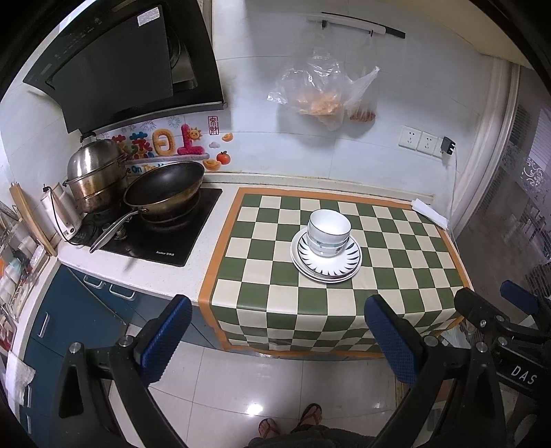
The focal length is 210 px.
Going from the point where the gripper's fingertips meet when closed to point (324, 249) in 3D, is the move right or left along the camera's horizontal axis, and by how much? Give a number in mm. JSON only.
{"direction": "right", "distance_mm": 125}

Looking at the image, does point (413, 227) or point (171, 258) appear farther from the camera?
point (413, 227)

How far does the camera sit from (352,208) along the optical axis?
79.3cm

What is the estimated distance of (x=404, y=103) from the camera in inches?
22.48

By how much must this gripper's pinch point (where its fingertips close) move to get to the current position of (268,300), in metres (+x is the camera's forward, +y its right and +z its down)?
(0.385, -0.023, 0.135)

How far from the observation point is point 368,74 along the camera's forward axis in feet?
1.418

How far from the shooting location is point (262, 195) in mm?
839

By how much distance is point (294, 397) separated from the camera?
2.954 ft

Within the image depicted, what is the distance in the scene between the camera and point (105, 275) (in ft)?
1.740

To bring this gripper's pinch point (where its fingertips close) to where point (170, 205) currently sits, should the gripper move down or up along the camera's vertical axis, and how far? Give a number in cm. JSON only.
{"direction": "up", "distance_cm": 12.1}

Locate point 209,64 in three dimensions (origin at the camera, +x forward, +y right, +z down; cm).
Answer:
(45.8, -20.0, -50.2)

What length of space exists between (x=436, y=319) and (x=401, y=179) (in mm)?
603

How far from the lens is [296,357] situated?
1061 millimetres

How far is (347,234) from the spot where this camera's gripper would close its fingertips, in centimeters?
42.3

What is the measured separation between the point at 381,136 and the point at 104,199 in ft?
3.695

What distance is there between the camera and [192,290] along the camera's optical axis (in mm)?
526

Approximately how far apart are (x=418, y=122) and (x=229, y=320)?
961 mm

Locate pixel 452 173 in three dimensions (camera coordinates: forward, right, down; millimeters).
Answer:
(711, 826, -281)

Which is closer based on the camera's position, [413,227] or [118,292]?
[118,292]

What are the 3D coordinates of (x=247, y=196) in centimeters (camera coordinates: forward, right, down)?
(82.8, -11.9, -14.4)

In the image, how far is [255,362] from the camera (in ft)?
3.446

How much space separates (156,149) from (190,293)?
70.4cm

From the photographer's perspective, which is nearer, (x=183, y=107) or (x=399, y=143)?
(x=183, y=107)

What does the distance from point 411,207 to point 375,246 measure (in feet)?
1.204

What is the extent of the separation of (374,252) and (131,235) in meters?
0.862
